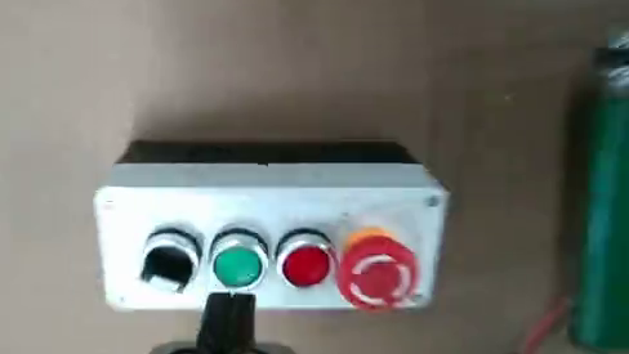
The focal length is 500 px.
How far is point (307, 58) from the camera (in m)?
0.283
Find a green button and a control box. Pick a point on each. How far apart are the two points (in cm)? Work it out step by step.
Green button: at (239, 265), depth ≈ 24.1 cm
Control box: at (333, 224), depth ≈ 24.5 cm
Difference in the image plane ≈ 5.0 cm
Depth difference = 24.5 - 24.1 = 0.4 cm
Straight-line distance = √(difference in the image plane² + depth difference²) = √(5.0² + 0.4²) = 5.0 cm
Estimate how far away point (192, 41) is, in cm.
27.8
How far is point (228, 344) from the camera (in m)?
0.125
